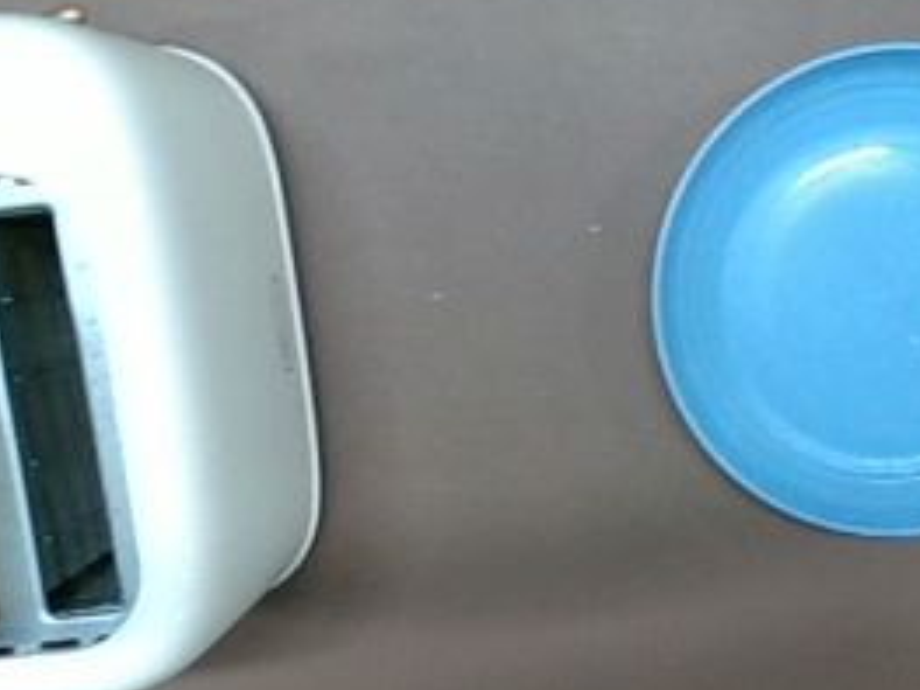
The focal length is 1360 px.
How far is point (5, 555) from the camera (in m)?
0.434
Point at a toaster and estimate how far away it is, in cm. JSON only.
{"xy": [71, 169], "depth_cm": 41.2}
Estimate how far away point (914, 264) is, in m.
0.564
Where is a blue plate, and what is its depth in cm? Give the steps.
Pixel: (897, 274)
Edges: (899, 43), (899, 534)
Apparent size = 534 - 43 = 491 px
True size ≈ 20.0 cm
Depth = focal length × true size / apparent size = 1360 × 20.0 / 491 = 55.4 cm
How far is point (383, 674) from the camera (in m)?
0.602
